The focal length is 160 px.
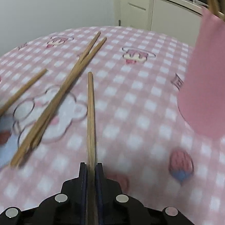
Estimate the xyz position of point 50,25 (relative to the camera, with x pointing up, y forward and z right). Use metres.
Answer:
(0.834, 1.253, -0.544)

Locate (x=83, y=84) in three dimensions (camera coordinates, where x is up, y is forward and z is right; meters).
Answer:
(0.033, 0.188, -0.035)

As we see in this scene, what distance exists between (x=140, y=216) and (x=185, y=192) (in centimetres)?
7.2

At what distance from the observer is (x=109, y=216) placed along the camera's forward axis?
0.07 m

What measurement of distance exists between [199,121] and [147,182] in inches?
3.12

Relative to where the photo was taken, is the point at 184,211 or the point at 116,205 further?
the point at 184,211

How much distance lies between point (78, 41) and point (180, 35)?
1.085 ft

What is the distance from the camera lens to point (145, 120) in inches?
6.20

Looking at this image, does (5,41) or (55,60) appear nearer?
(55,60)

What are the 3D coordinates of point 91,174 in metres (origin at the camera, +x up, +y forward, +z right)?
(-0.050, 0.121, -0.016)

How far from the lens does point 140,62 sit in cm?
22.0

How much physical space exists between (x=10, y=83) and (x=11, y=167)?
13.3 centimetres

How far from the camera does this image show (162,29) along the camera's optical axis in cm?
47.1

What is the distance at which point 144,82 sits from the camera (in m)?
0.19

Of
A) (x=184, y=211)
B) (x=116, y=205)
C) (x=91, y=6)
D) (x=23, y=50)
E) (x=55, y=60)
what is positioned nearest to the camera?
(x=116, y=205)

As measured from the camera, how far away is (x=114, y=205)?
7.3 cm

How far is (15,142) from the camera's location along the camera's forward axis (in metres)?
0.14

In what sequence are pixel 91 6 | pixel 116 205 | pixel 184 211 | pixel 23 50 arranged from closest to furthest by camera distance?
1. pixel 116 205
2. pixel 184 211
3. pixel 23 50
4. pixel 91 6

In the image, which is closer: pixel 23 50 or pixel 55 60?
pixel 55 60

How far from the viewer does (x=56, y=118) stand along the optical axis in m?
0.16

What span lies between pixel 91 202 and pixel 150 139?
7.7 centimetres

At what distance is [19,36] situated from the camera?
115.3 cm

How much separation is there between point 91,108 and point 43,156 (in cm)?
6.8
